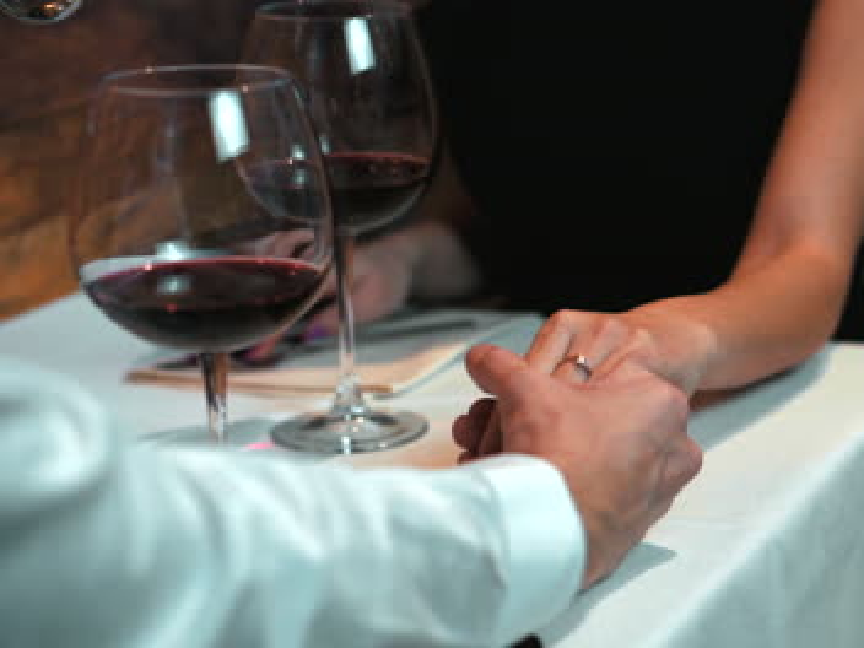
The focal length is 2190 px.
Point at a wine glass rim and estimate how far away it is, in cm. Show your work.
Location: (222, 84)
Opposite edges: (101, 82), (290, 77)
Size in pixels = √((290 - 101)² + (82 - 77)²) = 189 px
Physical size ≈ 7.7 cm
Distance from the camera = focal length · physical size / size in pixels = 2190 · 7.7 / 189 = 89.2 cm
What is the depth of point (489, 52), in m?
1.565
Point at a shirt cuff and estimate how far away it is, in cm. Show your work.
Location: (536, 538)
Opposite edges: (524, 455), (548, 619)
Size in pixels = √((548 - 524)² + (619 - 455)²) = 166 px
Physical size ≈ 6.1 cm
Distance from the camera = focal length · physical size / size in pixels = 2190 · 6.1 / 166 = 80.5 cm
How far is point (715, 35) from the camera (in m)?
1.514
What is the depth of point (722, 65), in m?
1.514
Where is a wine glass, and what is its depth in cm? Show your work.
Location: (202, 209)
Opposite edges: (192, 67), (222, 440)
Size in pixels = √((222 - 192)² + (440 - 67)²) = 374 px
Physical size ≈ 15.1 cm
Distance from the camera = focal length · physical size / size in pixels = 2190 · 15.1 / 374 = 88.4 cm
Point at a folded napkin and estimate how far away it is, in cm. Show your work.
Location: (374, 354)
Opposite edges: (128, 379), (536, 320)
Size in pixels = √((536 - 128)² + (379 - 320)²) = 412 px
Physical size ≈ 22.7 cm
Distance from the camera = focal length · physical size / size in pixels = 2190 · 22.7 / 412 = 120.7 cm
